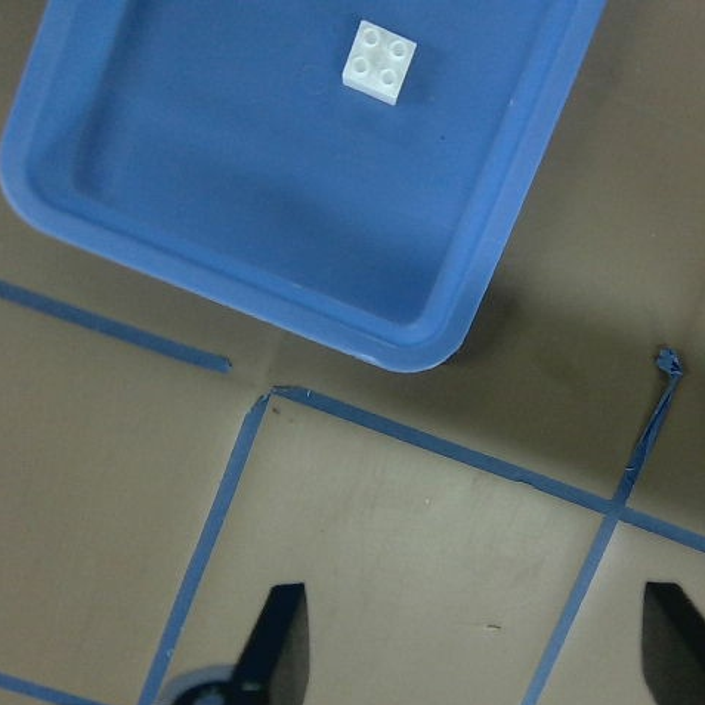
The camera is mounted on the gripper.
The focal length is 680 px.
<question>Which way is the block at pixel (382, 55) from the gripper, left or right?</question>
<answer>left</answer>
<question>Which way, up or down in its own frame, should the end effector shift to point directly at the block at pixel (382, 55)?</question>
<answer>up</answer>
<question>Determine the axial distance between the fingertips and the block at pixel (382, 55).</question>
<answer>0.236m</answer>
